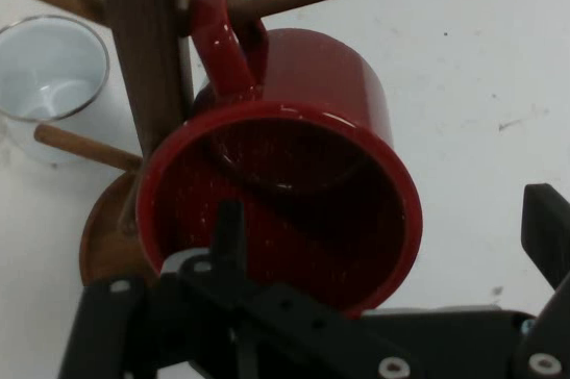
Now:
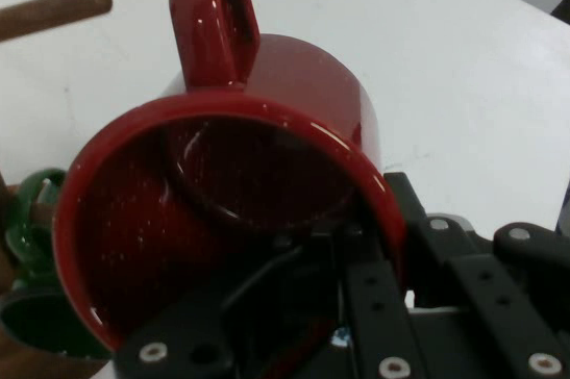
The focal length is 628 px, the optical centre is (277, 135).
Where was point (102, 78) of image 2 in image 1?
hidden
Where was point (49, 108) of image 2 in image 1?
hidden
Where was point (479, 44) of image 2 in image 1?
out of view
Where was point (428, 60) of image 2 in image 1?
[538, 18]
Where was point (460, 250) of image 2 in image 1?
on the gripper
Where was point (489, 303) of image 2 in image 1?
on the gripper
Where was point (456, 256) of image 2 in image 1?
on the gripper
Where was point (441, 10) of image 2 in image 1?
out of view
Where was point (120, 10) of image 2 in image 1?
out of view
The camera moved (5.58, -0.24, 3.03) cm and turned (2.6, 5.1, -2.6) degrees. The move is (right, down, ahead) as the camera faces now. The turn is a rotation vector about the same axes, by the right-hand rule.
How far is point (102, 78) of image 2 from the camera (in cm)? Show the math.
In image 1: hidden, so can't triangulate
Estimated depth ≈ 52.4 cm
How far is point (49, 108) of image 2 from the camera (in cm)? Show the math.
In image 1: hidden, so can't triangulate
Estimated depth ≈ 49.9 cm
